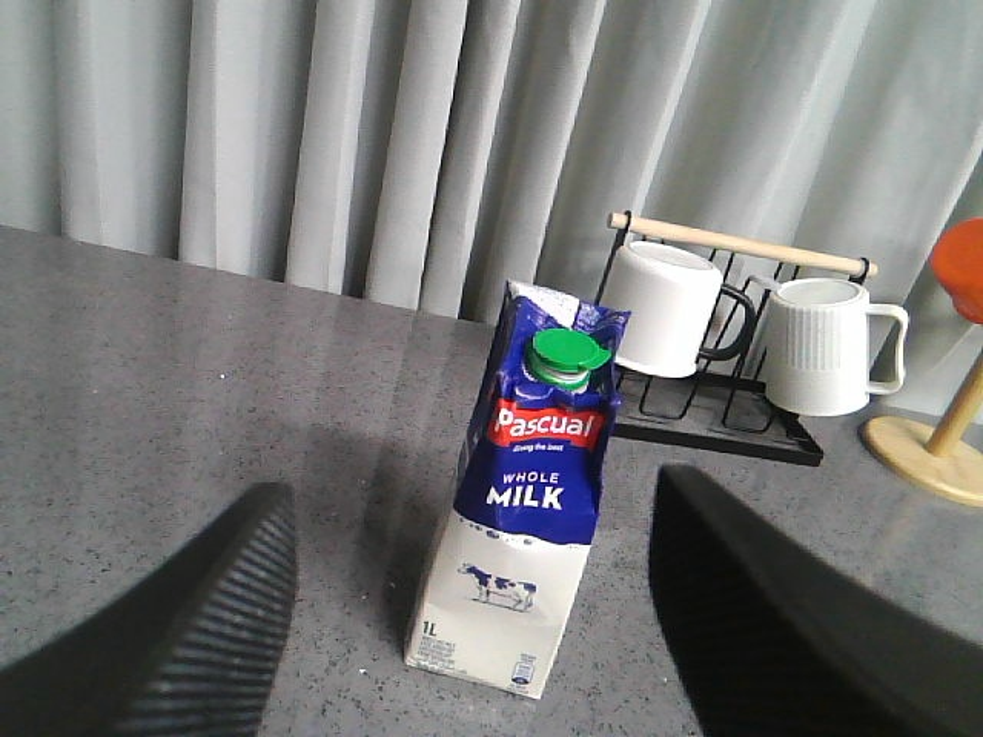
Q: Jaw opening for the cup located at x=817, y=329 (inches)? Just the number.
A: 4.6
